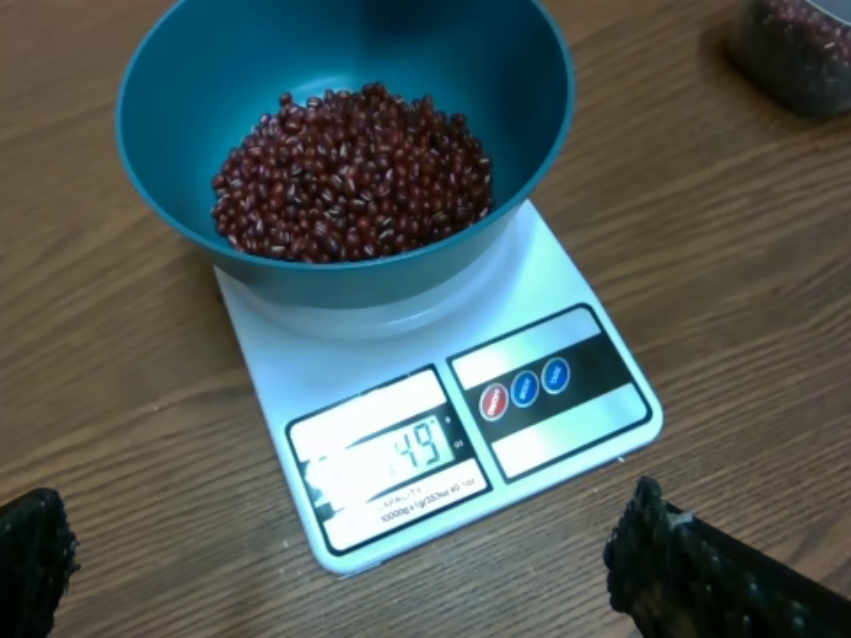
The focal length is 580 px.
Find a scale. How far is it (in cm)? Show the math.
Pixel: (451, 397)
Opposite edges: (271, 428), (602, 306)
Size in the image = √((602 − 271)² + (428 − 306)²) = 353 px
Actual size ≈ 15.0 cm
Depth = focal length × actual size ÷ size in the image = 580 × 15.0 ÷ 353 = 24.6 cm
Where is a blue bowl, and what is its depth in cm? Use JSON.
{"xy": [231, 52], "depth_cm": 26.0}
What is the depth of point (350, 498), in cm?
22.4
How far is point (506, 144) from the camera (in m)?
0.247
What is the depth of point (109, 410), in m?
0.267
